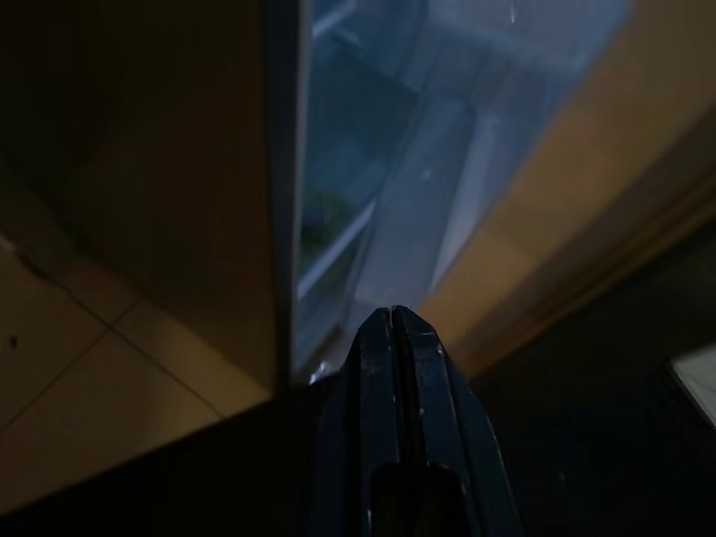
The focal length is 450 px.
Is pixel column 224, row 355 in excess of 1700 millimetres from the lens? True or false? false
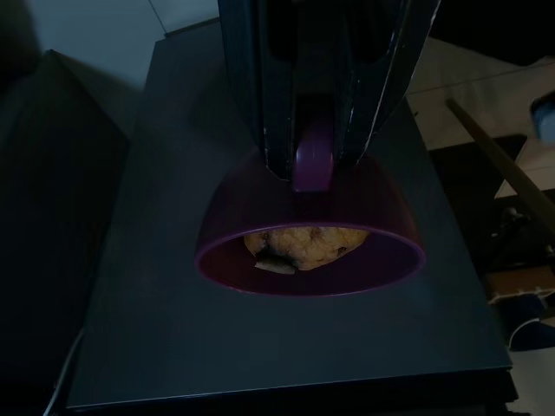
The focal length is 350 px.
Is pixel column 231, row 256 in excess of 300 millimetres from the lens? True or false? false
